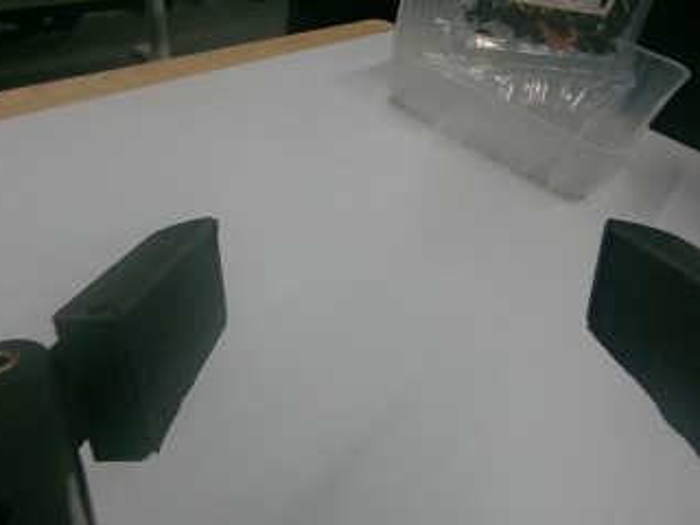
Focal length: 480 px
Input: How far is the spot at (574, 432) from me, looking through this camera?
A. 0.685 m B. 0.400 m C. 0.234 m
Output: C.
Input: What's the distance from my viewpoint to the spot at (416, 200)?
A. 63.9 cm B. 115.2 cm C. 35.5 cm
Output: C.
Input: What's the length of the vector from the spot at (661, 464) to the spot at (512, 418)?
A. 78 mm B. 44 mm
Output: A.
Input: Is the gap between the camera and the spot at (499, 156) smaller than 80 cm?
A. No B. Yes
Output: B.
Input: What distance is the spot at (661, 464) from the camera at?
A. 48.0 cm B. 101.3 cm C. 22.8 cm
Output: C.
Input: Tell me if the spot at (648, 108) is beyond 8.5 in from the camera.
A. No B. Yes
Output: B.
